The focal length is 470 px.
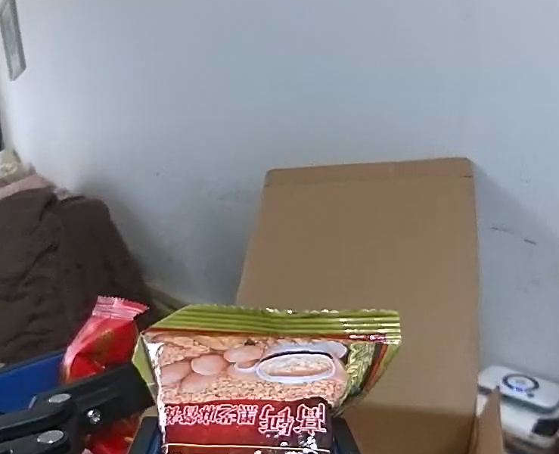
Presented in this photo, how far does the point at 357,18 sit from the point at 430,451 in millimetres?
449

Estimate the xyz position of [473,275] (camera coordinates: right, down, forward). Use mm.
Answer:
(170, 37, 382)

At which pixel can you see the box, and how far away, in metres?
[368,281], 0.412 metres

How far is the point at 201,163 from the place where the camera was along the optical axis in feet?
2.72

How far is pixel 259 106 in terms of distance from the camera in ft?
2.18

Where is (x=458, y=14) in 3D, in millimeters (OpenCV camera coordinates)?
(174, -211, 398)

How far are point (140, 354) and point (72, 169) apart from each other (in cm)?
150.2

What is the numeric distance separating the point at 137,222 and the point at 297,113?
0.67 metres

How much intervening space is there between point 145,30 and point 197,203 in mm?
364

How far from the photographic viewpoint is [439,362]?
0.35 metres

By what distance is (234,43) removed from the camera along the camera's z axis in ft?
2.16

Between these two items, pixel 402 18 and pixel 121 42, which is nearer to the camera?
pixel 402 18

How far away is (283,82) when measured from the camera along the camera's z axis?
61.3cm

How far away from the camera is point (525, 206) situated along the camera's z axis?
40.8 centimetres

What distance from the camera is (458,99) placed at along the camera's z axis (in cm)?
43.1

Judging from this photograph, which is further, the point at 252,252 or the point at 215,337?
the point at 252,252

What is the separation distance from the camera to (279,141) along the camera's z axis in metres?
0.65

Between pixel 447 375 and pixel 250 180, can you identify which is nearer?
pixel 447 375
